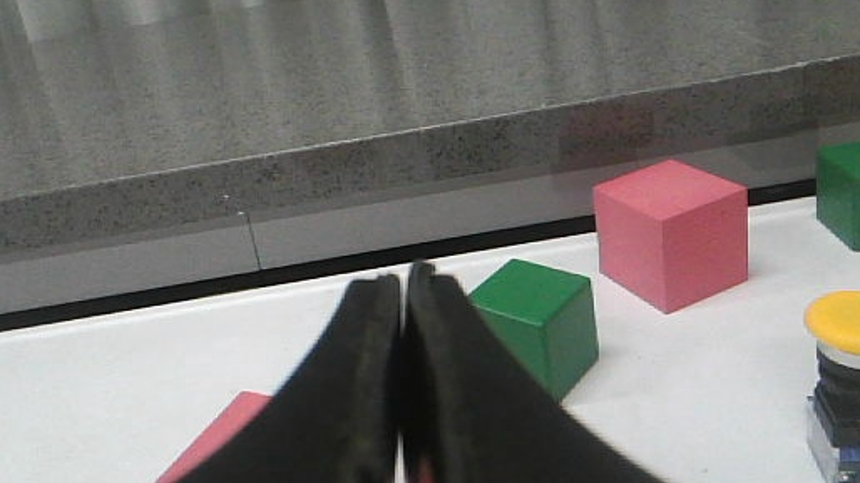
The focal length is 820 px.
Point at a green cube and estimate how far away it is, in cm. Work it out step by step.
Position in the image: (536, 306)
Edges: (502, 268), (594, 360)
Size in pixels = √((594 - 502)² + (360 - 268)²) = 130 px
Real size ≈ 6.7 cm
Distance from the camera = focal length × real size / size in pixels = 820 × 6.7 / 130 = 42.3 cm
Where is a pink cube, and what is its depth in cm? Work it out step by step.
Position in the image: (673, 234)
Edges: (599, 242), (747, 229)
Size in pixels = √((747 - 599)² + (242 - 229)²) = 149 px
Real size ≈ 8.4 cm
Distance from the camera = focal length × real size / size in pixels = 820 × 8.4 / 149 = 46.2 cm
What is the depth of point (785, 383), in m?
0.40
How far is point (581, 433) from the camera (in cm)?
7.7
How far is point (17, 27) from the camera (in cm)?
116.7
